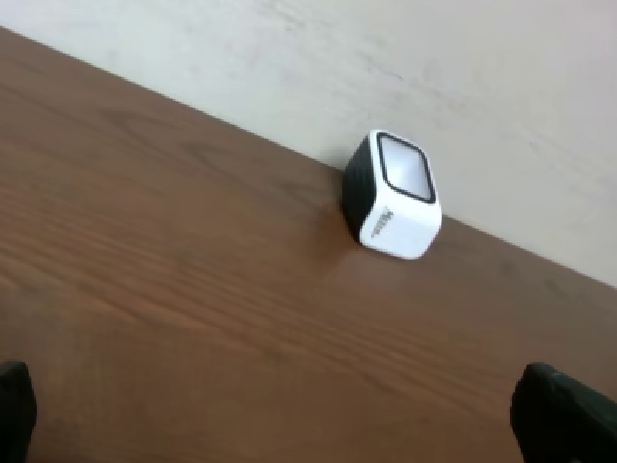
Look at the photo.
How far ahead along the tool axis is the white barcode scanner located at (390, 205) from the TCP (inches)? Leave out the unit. 15.3
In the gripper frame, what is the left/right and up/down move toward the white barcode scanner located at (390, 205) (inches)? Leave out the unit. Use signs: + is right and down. +4.7, +5.7
